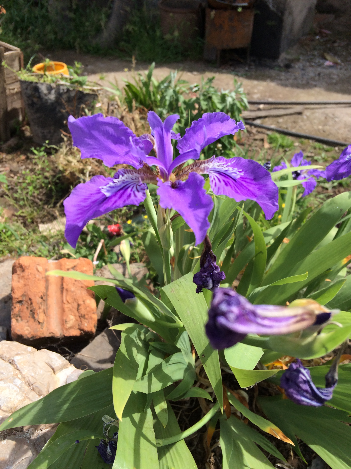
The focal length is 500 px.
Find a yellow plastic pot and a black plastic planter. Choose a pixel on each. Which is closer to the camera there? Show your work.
Yellow plastic pot: at (52, 68), depth: about 197.1 cm
Black plastic planter: at (53, 108), depth: about 168.5 cm
Compare the depths: 168.5 < 197.1
Answer: black plastic planter
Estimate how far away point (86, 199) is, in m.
0.744
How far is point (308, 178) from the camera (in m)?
1.084
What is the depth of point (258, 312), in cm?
63.3
